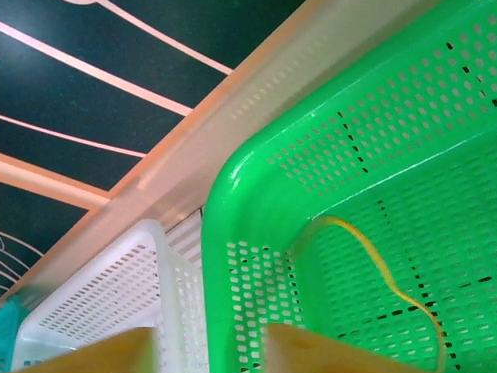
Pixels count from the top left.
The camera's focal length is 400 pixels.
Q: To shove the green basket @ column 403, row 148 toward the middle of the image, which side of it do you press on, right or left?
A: right
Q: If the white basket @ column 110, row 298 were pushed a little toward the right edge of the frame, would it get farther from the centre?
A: no
